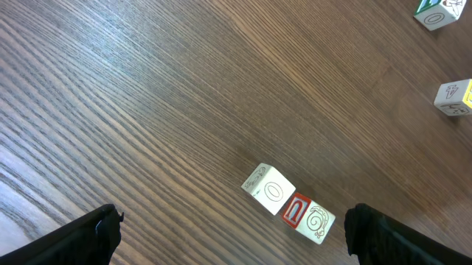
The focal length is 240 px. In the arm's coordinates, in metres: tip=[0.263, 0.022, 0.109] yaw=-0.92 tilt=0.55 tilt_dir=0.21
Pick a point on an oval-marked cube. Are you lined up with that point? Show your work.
Oval-marked cube: at (438, 12)
Spot straight below the gripper: (200, 175)
Gap right in the image ≈ 0.253 m
Gap up in the image ≈ 0.176 m
Image right, in the arm's axes = (cos(yaw), sin(yaw)) = (cos(-0.92), sin(-0.92)) = (0.606, -0.796)
Image up, in the arm's axes = (-sin(yaw), cos(yaw)) = (0.796, 0.606)
Move = gap right × image right + gap up × image up = 0.253 × (0.606, -0.796) + 0.176 × (0.796, 0.606) = (0.293, -0.095) m
Goal = tip + move = (0.263, 0.022) + (0.293, -0.095) = (0.556, -0.073) m
Length of the move = √(0.293² + (-0.095)²) = 0.308 m
Lined up (within 0.02 m)? 0.308 ≥ 0.02, so no
